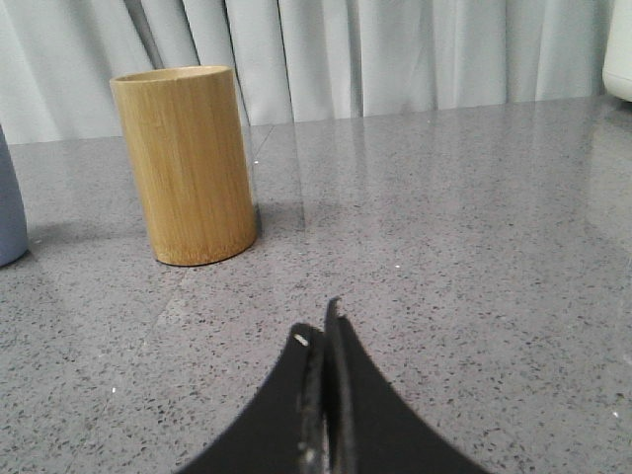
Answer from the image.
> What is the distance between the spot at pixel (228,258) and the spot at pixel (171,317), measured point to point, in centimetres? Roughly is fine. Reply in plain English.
Looks like 7 cm.
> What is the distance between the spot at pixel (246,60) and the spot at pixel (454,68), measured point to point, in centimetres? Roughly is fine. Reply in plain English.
Looks like 31 cm.
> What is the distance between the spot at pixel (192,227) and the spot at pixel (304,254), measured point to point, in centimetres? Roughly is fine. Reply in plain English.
Looks like 8 cm.
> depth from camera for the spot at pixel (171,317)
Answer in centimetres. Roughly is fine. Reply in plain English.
Its depth is about 30 cm.
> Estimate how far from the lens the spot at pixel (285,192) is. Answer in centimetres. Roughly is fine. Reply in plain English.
The camera is 48 cm from the spot at pixel (285,192).
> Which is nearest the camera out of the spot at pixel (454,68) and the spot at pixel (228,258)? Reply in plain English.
Should be the spot at pixel (228,258).
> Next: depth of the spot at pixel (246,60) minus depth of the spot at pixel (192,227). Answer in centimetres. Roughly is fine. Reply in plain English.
39 cm behind.
